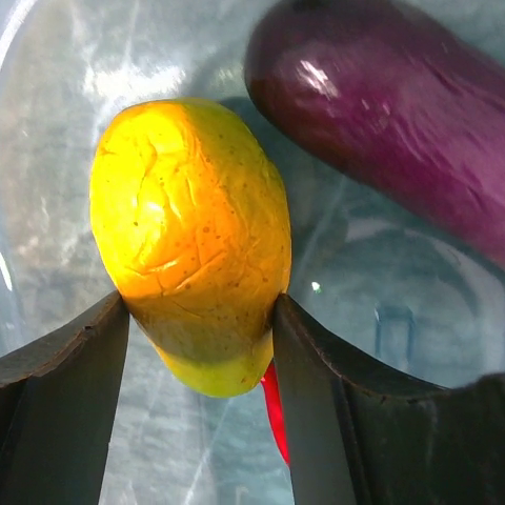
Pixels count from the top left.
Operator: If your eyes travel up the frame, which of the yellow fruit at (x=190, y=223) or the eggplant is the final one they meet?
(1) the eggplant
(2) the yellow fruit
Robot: (1) the eggplant
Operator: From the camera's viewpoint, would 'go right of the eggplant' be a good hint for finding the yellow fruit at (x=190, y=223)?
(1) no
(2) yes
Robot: (1) no
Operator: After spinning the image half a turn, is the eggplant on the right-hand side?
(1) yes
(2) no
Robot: (2) no
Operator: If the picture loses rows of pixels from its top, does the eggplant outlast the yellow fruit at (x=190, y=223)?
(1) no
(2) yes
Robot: (1) no
